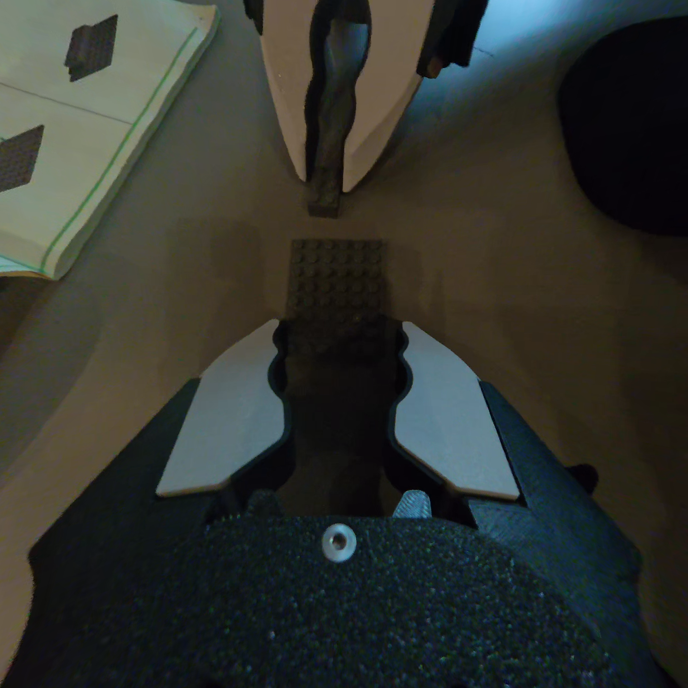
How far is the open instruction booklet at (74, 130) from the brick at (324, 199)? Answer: 6.2 inches
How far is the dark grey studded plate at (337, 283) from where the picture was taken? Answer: 6.0 inches
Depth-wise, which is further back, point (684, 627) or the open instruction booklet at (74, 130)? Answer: the open instruction booklet at (74, 130)
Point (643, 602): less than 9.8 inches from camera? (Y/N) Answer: Y
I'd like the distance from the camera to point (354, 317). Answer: 5.8 inches
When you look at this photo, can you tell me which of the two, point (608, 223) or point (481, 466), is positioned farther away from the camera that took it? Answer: point (608, 223)
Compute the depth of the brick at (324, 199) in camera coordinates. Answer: 6.2 inches
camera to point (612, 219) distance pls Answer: 6.2 inches
